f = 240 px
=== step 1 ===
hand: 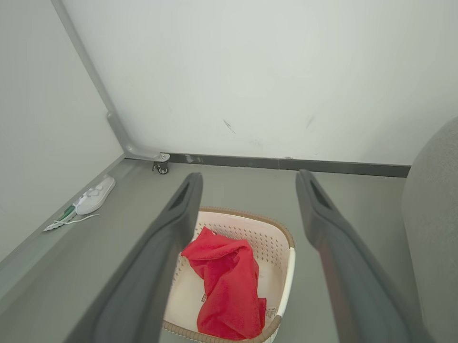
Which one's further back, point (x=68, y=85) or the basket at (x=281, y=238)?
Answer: Point (x=68, y=85)
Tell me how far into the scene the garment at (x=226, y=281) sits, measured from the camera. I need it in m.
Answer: Approx. 0.449m
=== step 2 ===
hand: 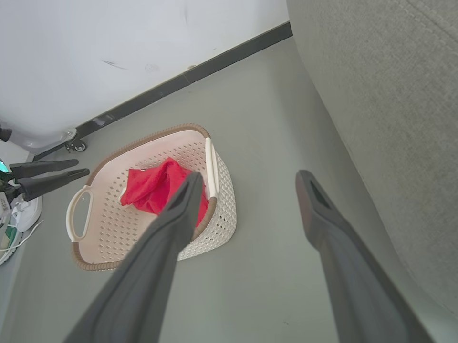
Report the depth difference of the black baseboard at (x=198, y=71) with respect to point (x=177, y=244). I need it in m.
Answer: Approx. 0.642m
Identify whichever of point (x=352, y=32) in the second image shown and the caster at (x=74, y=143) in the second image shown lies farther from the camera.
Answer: The caster at (x=74, y=143) in the second image shown
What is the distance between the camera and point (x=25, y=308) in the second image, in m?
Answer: Approx. 0.605m
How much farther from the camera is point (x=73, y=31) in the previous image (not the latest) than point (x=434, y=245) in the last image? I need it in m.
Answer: 0.546m
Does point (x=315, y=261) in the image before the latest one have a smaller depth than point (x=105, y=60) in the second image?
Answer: Yes
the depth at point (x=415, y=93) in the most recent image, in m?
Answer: Approx. 0.146m
